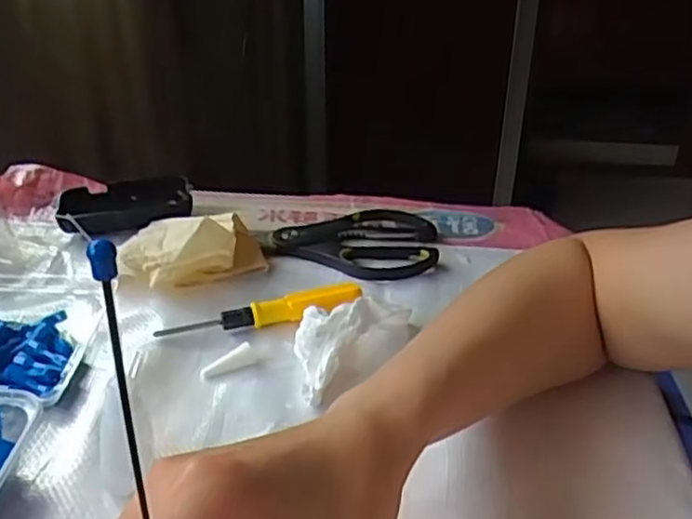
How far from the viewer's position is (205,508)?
21.2 cm

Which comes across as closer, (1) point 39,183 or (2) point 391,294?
(2) point 391,294

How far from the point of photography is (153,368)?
1.467ft

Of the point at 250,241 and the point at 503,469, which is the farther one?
the point at 250,241

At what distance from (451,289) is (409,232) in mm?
77

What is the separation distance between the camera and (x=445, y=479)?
0.372 m

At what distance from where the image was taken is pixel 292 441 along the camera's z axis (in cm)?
25.0

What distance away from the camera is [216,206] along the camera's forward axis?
2.160ft

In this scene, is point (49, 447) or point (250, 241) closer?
point (49, 447)

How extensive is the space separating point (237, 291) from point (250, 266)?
22 mm

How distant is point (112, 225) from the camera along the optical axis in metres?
0.586

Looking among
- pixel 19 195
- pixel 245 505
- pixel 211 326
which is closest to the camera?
pixel 245 505

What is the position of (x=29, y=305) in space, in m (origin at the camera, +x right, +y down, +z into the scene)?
(-0.227, 0.033, 0.504)

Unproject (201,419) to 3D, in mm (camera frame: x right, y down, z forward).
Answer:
(-85, 94, 416)

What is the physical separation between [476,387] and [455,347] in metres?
0.031

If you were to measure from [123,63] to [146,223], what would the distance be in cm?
107.4

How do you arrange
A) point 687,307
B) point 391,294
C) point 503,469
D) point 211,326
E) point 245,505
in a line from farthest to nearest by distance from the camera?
point 391,294 → point 211,326 → point 503,469 → point 687,307 → point 245,505

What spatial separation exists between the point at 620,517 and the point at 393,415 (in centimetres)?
16.1

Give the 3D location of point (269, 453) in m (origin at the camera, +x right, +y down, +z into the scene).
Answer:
(-0.026, 0.065, 0.237)

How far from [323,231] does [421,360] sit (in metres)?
0.287

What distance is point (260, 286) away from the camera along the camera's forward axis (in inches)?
21.42

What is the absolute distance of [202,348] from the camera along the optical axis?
18.72 inches

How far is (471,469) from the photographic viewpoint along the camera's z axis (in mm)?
380
